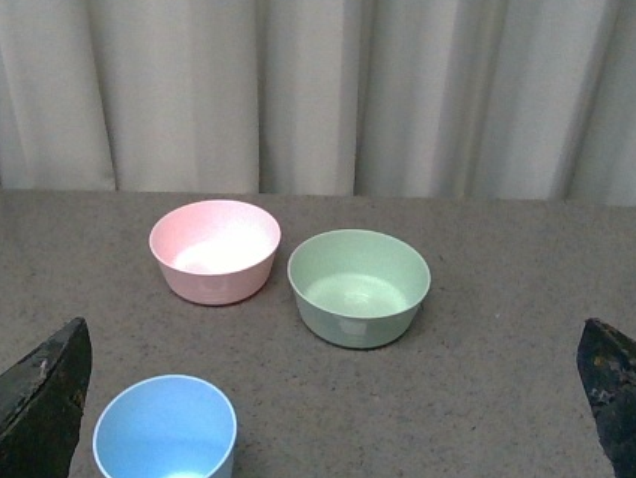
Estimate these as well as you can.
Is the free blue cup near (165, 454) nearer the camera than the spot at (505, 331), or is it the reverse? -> free blue cup near (165, 454)
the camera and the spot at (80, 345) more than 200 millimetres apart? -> No
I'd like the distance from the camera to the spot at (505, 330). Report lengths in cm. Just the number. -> 52.3
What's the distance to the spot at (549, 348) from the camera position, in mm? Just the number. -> 508
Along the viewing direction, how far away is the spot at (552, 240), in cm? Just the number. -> 64.4
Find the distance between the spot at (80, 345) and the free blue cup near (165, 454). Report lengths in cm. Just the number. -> 31.7
